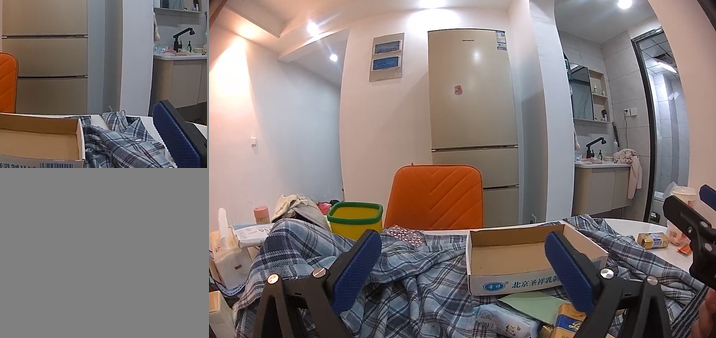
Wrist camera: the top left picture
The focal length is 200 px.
[request] From the camera, how far is the shirt seen at 136,161, in inches?
[reply] roughly 12.3 in
[request] What is the true 3D distance from pixel 43,161 to the shirt seen at 136,161, in inches?
[reply] roughly 5.8 in
[request] Need depth of pixel 19,97 from the camera. (Unit: inches)
[reply] roughly 45.3 in
[request] In this picture, how far from the camera is pixel 125,24, in inches?
[reply] roughly 50.9 in
